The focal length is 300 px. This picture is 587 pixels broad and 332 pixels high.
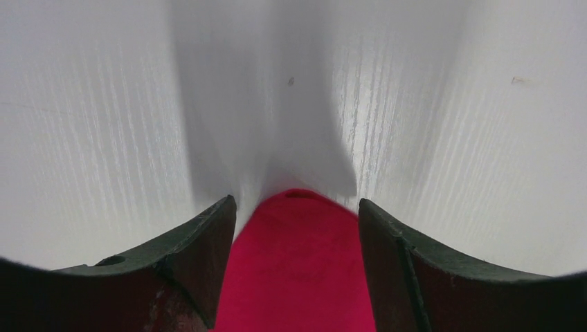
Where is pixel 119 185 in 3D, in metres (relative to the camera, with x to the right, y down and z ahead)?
(-0.088, 0.008, 0.145)

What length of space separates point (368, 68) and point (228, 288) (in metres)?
0.143

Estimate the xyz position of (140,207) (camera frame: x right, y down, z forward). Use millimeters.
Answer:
(-80, 19, 151)

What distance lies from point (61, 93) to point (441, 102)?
0.554 feet

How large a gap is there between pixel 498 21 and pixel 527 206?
0.108 metres

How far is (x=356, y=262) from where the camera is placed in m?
0.170

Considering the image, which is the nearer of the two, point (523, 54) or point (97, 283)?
point (97, 283)

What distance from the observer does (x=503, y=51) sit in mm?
133

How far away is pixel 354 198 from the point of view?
0.524ft

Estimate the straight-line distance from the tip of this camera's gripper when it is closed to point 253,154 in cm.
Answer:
3.2

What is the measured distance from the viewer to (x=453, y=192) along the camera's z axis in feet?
0.538

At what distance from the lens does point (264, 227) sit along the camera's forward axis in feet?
0.519

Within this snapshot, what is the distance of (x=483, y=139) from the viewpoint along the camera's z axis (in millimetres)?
151

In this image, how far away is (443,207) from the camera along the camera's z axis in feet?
0.550

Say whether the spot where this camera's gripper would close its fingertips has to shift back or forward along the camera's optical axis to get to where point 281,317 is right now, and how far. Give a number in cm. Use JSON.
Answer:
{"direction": "forward", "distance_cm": 3.6}

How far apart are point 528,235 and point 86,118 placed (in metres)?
0.250

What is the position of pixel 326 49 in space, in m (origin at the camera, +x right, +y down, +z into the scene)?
(0.012, -0.050, 0.126)

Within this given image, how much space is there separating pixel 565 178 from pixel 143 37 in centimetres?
22.5

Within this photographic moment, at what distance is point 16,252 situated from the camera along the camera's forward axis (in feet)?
0.513

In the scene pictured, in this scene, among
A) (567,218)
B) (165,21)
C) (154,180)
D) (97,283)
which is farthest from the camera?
(567,218)

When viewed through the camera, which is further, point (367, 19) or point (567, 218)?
point (567, 218)

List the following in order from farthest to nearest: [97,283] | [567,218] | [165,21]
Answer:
[567,218], [165,21], [97,283]

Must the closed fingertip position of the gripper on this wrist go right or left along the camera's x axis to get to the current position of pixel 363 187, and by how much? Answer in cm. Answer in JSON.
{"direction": "right", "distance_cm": 3.5}

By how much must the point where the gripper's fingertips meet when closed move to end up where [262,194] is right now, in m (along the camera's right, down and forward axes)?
(-0.018, -0.004, 0.004)

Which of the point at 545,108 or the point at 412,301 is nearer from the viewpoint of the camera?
the point at 412,301

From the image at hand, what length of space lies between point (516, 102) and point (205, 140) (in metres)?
0.151

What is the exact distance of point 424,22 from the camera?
12.5 cm
